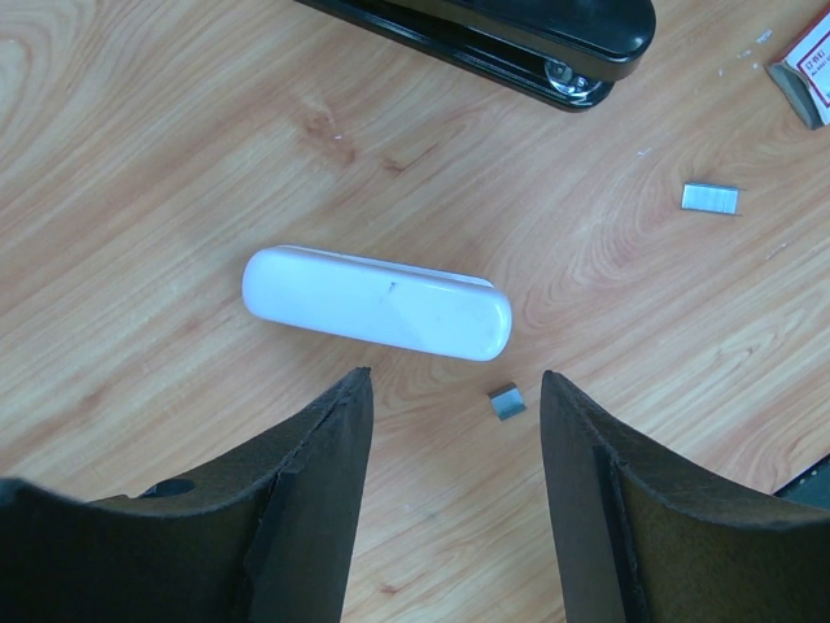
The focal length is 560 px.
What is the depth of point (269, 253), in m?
0.21
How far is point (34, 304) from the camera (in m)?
0.24
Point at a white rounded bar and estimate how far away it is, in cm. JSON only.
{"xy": [378, 300], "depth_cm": 21.0}
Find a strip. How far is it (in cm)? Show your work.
Location: (710, 197)
Endpoints: (682, 195), (737, 201)
Span in the image = sqrt((737 - 682)^2 + (201 - 195)^2) = 55 px
Real span: about 2.8 cm
Depth = focal length * real span / span in the image = 560 * 2.8 / 55 = 28.5 cm
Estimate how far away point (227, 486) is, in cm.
7.3
